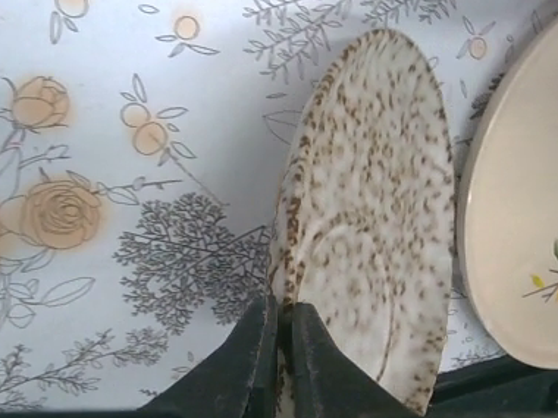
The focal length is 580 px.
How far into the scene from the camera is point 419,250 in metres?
0.217

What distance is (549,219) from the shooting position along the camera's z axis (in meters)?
0.302

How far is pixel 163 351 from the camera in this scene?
0.789 feet

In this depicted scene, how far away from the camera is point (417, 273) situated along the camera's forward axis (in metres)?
0.217

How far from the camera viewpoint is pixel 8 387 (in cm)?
22.0

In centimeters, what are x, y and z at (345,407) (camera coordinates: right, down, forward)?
(0.9, 2.8, 7.9)

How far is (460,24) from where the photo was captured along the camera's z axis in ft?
0.833

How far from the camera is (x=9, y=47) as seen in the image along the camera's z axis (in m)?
0.192

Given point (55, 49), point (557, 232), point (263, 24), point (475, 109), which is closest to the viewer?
point (55, 49)

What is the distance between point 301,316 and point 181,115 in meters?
0.116

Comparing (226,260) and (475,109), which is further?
(475,109)

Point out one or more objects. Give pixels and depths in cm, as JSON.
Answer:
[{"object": "speckled grey plate", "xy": [367, 226], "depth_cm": 19.3}]

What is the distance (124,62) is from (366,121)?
0.290 feet

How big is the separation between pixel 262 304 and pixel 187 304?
10.6 cm

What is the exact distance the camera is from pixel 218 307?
0.245 metres

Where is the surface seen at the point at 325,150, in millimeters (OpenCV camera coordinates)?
(13, -17, 166)

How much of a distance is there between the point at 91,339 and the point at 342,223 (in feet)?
0.378

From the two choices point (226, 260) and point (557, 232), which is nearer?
point (226, 260)
